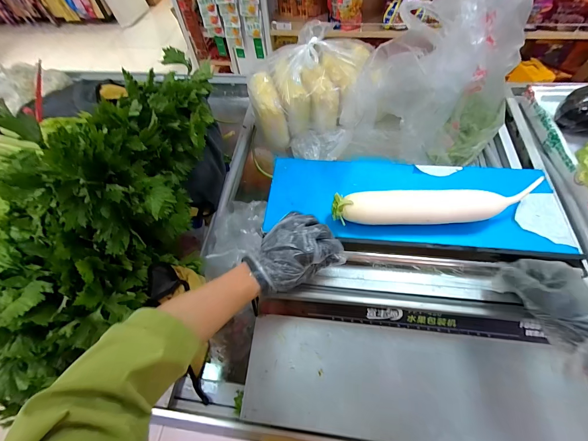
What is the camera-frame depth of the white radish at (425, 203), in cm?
45.0
